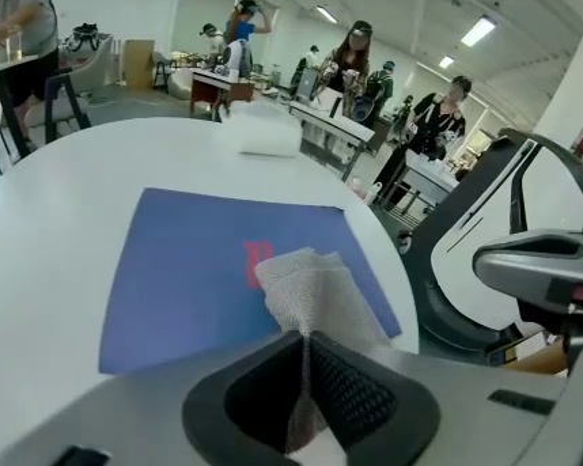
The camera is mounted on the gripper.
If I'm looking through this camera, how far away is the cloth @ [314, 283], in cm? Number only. 12.0
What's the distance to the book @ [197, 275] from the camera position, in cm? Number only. 13.5
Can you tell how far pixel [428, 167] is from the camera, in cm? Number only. 132.4
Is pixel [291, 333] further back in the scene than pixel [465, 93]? No
